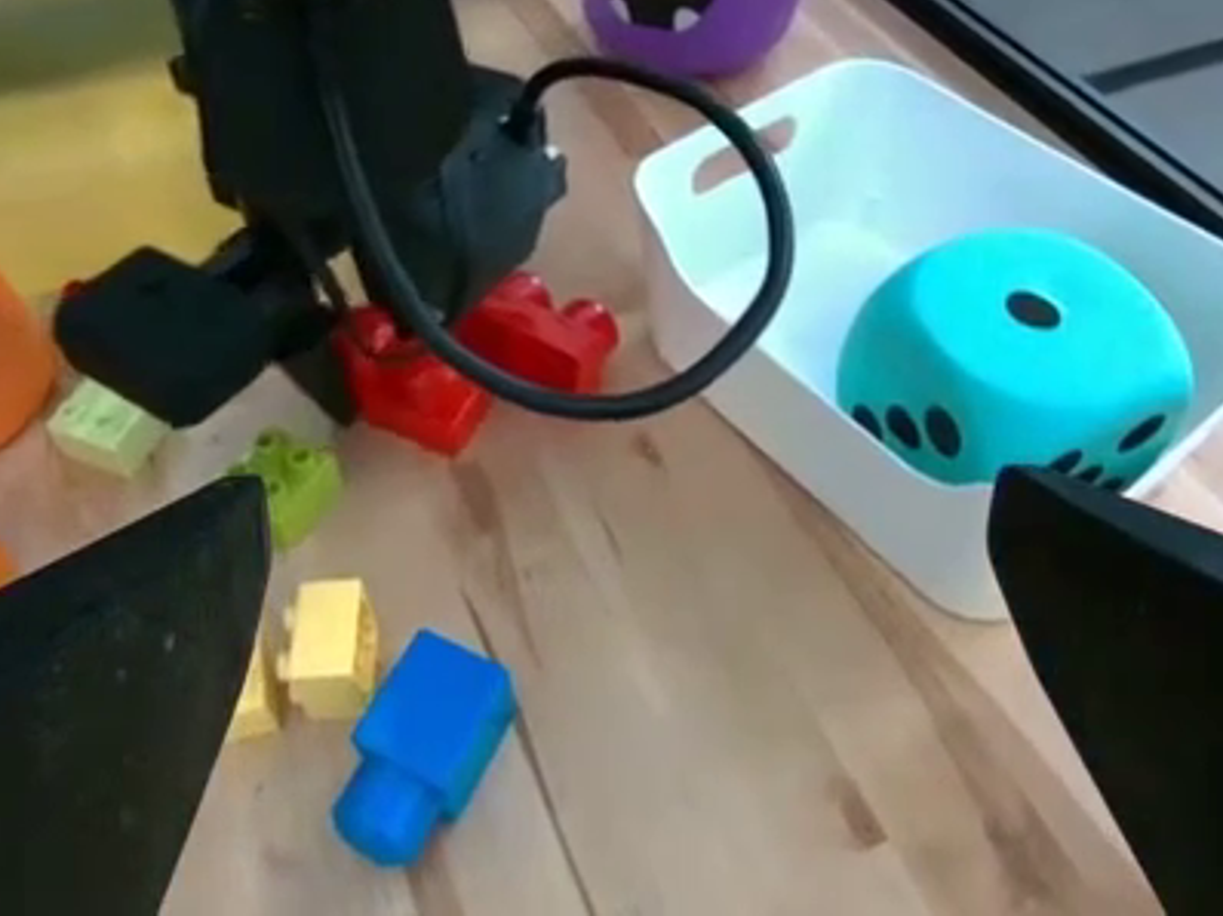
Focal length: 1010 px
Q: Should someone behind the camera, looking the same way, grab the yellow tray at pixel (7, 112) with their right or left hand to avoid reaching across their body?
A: left
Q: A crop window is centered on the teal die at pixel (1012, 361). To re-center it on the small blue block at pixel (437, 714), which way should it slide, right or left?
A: left
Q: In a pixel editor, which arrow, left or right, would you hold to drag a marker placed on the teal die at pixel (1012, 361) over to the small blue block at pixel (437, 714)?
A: left
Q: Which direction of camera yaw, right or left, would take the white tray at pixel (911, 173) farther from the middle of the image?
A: left
